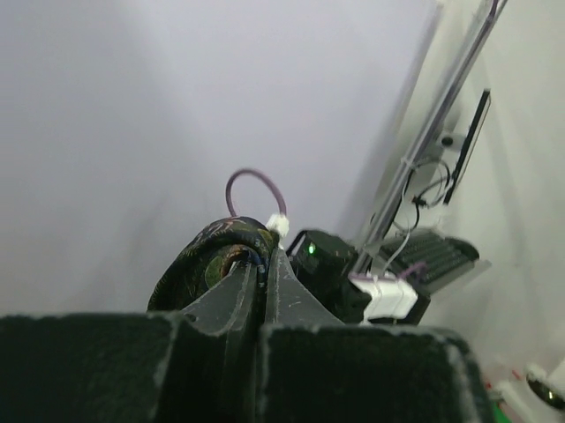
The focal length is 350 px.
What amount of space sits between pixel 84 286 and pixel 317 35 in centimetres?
64.7

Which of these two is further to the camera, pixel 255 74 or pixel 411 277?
pixel 411 277

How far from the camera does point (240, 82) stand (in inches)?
23.24

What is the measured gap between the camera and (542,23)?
2.361 feet

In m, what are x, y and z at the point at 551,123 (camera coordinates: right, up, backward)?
(0.679, 0.227, -0.859)

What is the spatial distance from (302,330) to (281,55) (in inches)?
24.57

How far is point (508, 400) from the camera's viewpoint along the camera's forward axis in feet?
3.259

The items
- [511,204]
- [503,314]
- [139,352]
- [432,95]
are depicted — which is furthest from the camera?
[503,314]

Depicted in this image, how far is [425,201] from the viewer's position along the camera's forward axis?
2.823 ft

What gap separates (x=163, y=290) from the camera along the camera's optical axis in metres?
0.157

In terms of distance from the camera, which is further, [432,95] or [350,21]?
[432,95]

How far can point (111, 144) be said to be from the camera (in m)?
0.570

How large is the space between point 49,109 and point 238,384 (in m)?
0.602

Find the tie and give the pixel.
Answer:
(199, 265)

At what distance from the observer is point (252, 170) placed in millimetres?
665

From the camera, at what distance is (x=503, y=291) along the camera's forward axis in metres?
1.148

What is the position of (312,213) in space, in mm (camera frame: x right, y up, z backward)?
(69, 0, -782)
